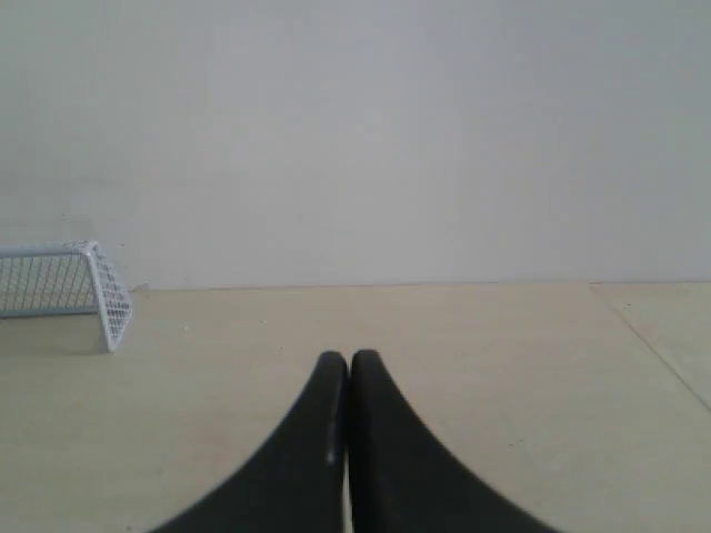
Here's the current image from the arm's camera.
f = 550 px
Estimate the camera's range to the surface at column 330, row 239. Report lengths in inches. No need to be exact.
27 inches
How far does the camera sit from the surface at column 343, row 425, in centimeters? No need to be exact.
9 centimeters
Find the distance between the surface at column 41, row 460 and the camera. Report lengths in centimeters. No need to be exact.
45 centimeters
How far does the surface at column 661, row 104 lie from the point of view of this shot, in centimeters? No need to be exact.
64 centimeters
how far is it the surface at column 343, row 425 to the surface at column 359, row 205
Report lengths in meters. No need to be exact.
0.59 meters
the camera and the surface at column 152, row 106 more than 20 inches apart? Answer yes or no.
Yes
